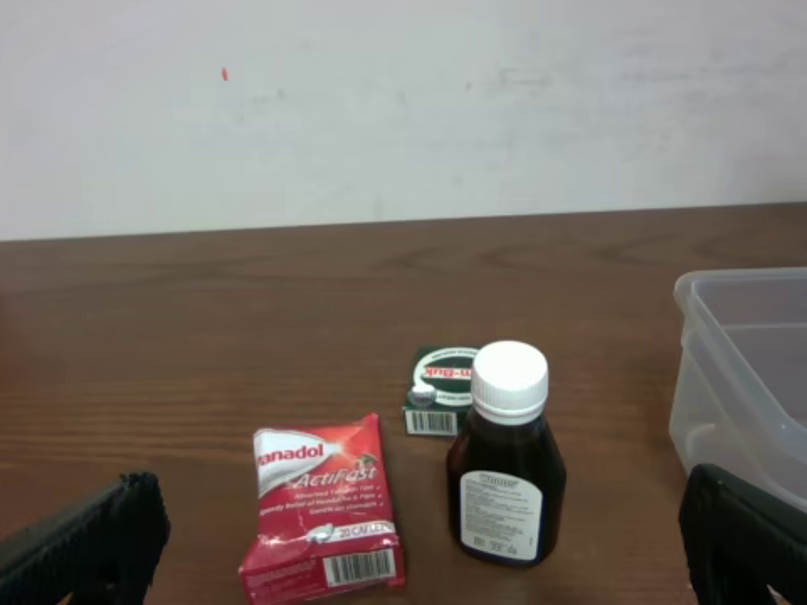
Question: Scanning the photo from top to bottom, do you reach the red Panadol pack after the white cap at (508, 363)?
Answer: yes

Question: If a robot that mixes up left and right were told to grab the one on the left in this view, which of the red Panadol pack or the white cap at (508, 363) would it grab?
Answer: the white cap

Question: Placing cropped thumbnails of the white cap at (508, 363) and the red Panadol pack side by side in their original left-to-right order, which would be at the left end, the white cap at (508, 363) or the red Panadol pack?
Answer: the red Panadol pack

